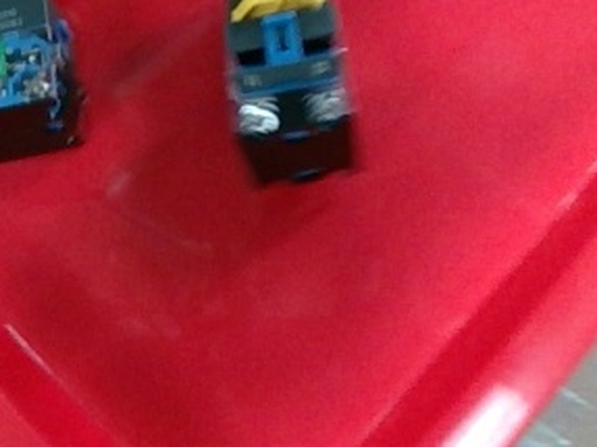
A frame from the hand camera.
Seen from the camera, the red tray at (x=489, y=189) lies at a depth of 22.6 centimetres.
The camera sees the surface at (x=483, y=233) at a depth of 22.1 centimetres.
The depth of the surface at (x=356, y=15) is 24.9 centimetres.
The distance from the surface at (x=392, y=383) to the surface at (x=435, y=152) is 6.6 centimetres.
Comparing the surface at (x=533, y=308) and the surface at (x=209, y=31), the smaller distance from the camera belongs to the surface at (x=533, y=308).
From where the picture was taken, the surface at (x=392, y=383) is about 20.6 centimetres away.
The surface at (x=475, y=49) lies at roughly 24.3 centimetres from the camera.
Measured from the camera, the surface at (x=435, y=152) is 23.0 centimetres away.
